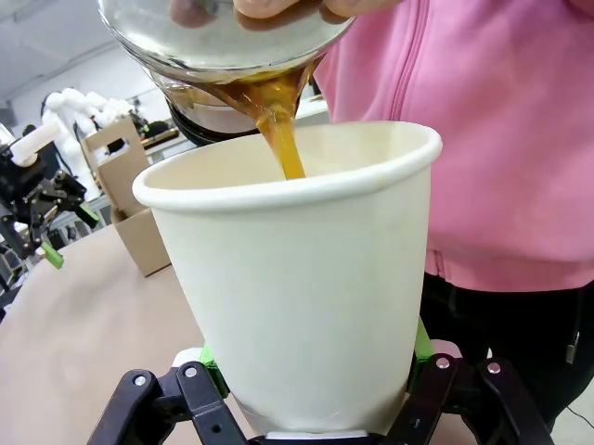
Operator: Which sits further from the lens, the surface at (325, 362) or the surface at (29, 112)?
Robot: the surface at (29, 112)
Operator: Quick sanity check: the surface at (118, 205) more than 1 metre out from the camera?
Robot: nope
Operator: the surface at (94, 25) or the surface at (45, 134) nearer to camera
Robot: the surface at (45, 134)
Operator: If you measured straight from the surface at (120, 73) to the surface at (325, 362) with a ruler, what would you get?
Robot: approx. 6.245 metres
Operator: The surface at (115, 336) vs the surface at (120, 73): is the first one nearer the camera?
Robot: yep
